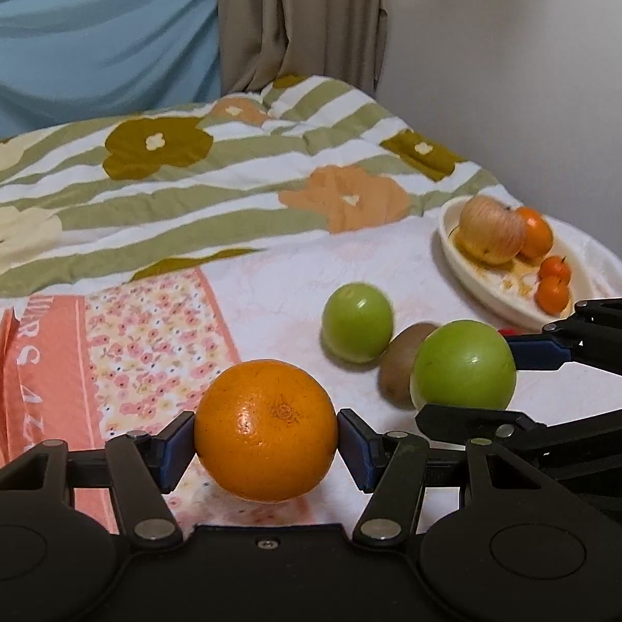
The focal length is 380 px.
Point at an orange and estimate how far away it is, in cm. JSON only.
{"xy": [264, 421], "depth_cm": 13.3}
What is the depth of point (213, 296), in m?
0.308
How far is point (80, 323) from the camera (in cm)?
28.4
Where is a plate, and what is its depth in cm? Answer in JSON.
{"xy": [518, 279], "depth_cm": 33.7}
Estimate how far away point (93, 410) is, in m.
0.238
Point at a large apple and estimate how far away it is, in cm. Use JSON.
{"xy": [464, 363], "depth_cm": 14.9}
